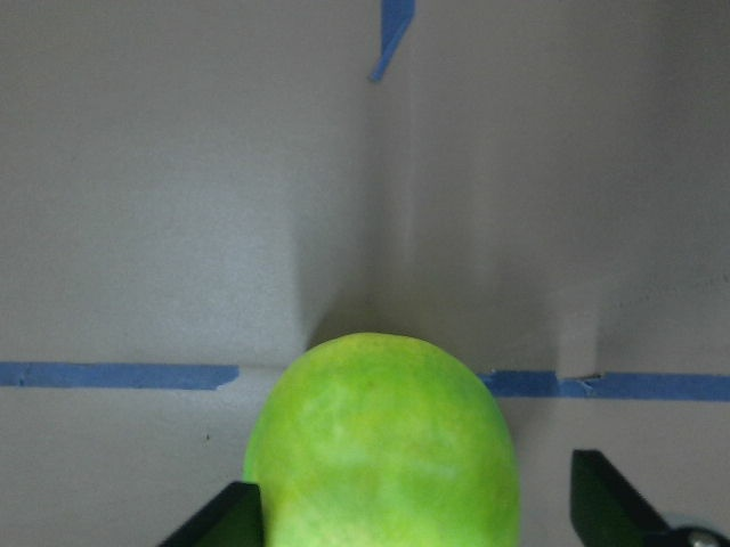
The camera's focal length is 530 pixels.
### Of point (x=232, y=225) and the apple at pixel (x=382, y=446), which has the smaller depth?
apple at pixel (x=382, y=446)

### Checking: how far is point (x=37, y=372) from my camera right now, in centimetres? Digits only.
19.4

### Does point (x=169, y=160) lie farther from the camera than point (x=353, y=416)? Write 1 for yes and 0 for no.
1

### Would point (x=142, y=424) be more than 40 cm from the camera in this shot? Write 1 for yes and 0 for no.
0

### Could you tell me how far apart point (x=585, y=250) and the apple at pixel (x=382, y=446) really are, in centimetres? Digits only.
9.2

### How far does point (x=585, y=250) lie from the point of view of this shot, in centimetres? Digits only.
16.8

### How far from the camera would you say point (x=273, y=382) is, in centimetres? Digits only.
18.7

